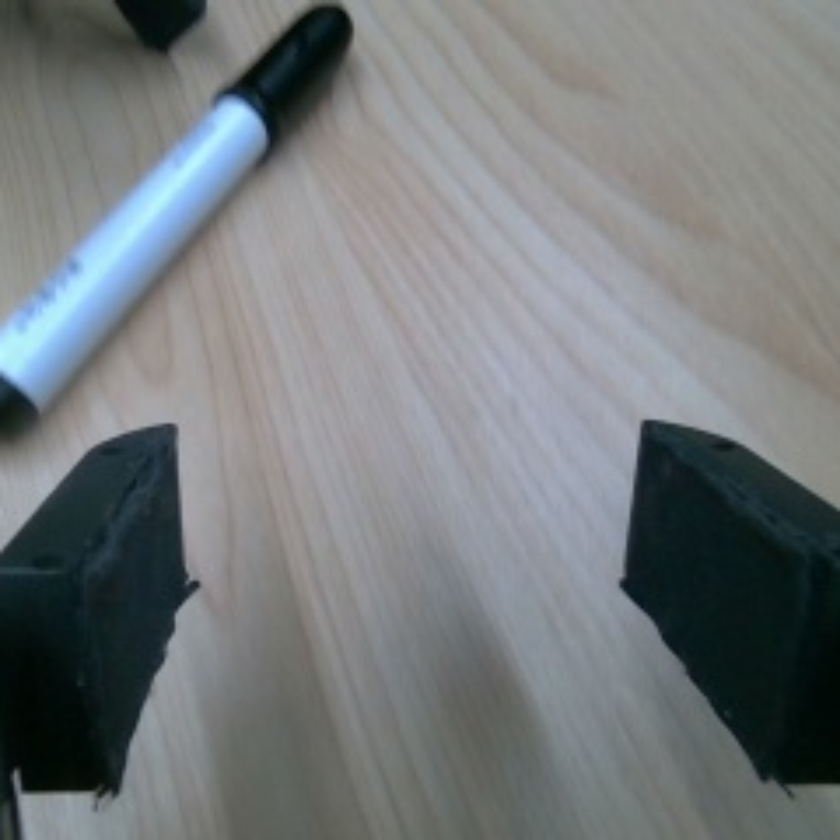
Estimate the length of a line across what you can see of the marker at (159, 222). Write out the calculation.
Physical span ≈ 1.4 cm
Edge pixels: (130, 194), (183, 245)
Apparent span = sqrt((183 - 130)^2 + (245 - 194)^2) = 74 px
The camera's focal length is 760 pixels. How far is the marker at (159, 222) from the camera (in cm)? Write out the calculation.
Distance from the camera = focal length * physical span / apparent span = 760 * 1.4 / 74 = 14.4 cm
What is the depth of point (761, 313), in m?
0.163
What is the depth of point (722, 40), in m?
0.211
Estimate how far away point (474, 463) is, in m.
0.141
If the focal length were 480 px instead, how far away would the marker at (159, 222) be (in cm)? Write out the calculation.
Distance from the camera = focal length * physical span / apparent span = 480 * 1.4 / 74 = 9.1 cm
